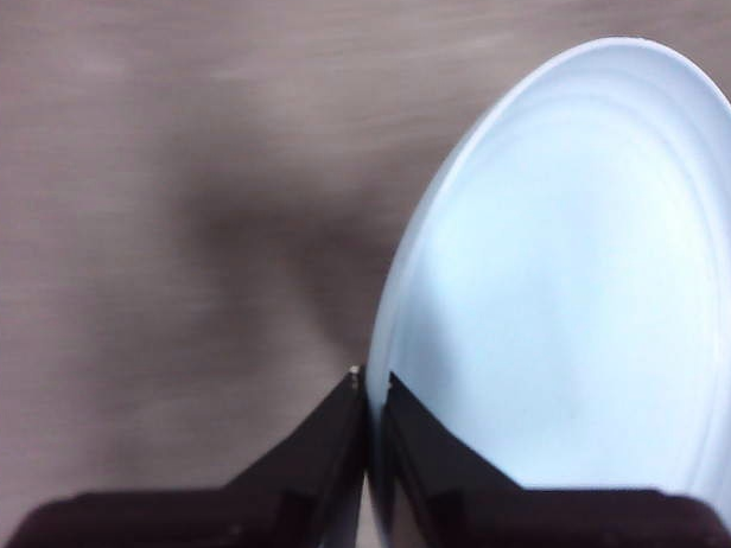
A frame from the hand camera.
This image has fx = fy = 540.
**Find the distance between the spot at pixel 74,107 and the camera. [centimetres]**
The camera is 31.7 centimetres from the spot at pixel 74,107.

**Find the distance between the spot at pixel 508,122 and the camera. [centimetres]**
The camera is 16.0 centimetres from the spot at pixel 508,122.

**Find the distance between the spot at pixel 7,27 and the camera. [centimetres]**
The camera is 32.7 centimetres from the spot at pixel 7,27.

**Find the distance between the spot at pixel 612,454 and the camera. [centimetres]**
The camera is 19.6 centimetres from the spot at pixel 612,454.

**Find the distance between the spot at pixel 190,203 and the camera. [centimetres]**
The camera is 30.6 centimetres from the spot at pixel 190,203.

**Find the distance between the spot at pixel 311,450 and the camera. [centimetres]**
The camera is 9.0 centimetres from the spot at pixel 311,450.

